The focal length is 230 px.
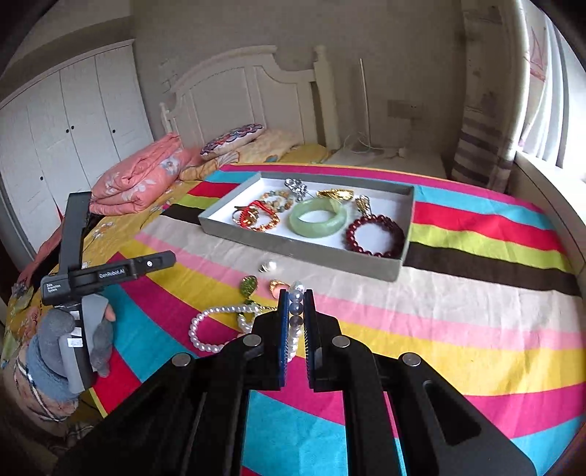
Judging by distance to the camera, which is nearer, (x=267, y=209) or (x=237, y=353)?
(x=237, y=353)

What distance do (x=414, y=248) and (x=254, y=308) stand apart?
193 millimetres

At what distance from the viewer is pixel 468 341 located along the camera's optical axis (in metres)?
0.142

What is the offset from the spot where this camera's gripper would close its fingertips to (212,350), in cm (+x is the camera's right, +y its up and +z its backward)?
(-7.7, -6.4, -5.3)

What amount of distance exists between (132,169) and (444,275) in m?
1.276

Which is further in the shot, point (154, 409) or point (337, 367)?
point (337, 367)

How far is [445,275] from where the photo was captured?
0.204 meters

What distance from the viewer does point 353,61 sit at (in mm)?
798

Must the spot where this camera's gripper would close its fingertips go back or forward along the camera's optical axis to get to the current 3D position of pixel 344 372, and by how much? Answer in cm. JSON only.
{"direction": "back", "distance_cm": 6.4}

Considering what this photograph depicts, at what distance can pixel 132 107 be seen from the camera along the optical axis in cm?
150.9

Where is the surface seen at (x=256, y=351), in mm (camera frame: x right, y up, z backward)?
(-14, -39, -72)

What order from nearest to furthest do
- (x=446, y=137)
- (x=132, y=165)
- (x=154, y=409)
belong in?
(x=154, y=409) → (x=446, y=137) → (x=132, y=165)

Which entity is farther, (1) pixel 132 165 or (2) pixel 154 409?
(1) pixel 132 165

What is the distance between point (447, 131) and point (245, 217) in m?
1.049

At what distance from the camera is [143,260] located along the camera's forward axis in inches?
7.44

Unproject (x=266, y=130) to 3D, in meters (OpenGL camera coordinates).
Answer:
(-0.157, 0.626, -1.150)

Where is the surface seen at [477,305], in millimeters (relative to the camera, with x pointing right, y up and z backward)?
(184, -64, -166)

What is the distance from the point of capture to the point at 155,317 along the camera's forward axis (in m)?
0.224

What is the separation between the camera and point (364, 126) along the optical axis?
98.4cm

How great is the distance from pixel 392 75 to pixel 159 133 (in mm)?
2086

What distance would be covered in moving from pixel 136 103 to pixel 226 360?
2.590 m

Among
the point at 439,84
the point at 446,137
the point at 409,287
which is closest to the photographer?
the point at 409,287

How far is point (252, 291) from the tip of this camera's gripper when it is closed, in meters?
0.117

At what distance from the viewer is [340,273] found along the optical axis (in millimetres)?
237

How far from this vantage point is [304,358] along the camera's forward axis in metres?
0.170

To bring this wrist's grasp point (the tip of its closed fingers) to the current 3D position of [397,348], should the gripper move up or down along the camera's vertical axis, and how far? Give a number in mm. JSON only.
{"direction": "down", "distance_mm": 53}

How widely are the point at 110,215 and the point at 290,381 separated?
1421 millimetres
